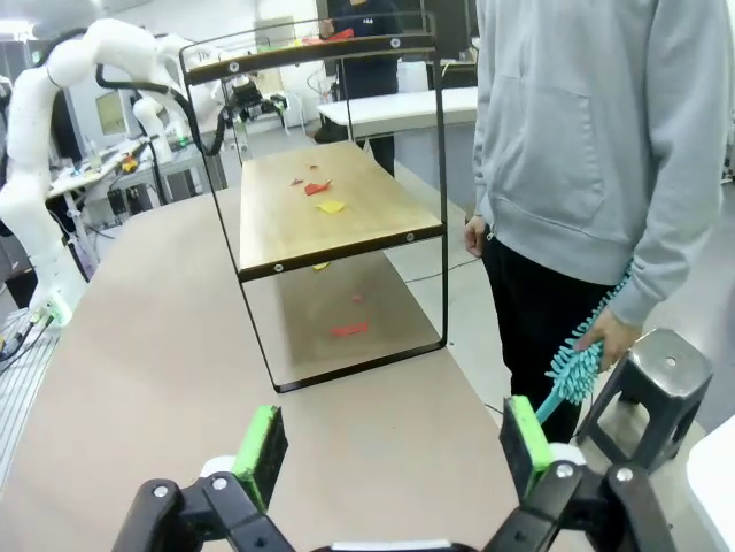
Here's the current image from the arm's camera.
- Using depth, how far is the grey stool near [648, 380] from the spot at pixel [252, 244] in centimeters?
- 93.2 cm
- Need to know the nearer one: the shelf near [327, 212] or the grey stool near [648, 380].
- The shelf
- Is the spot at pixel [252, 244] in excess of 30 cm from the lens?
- Yes
